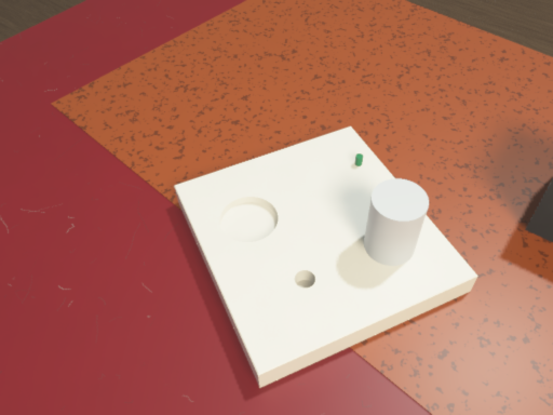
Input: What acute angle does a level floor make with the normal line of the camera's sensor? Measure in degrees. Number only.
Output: 50
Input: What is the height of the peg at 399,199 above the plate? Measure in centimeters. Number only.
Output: 3
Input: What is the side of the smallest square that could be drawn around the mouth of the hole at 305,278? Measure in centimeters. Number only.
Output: 1
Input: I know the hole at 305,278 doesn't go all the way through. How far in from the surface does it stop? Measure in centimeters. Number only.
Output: 1
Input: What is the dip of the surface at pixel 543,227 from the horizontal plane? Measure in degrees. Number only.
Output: 90
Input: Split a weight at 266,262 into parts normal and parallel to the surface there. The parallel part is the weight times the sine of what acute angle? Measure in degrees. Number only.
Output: 0
